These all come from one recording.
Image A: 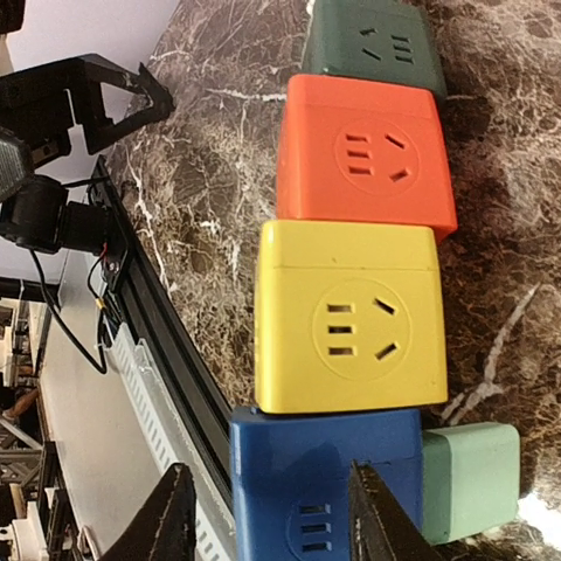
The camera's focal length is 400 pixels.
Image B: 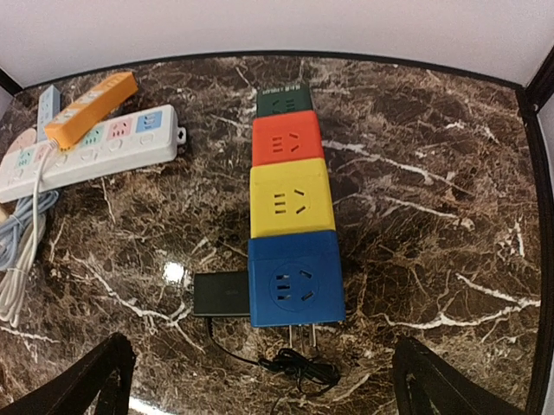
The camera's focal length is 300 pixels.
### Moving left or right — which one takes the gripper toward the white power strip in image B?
Left.

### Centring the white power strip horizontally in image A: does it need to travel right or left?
Right.

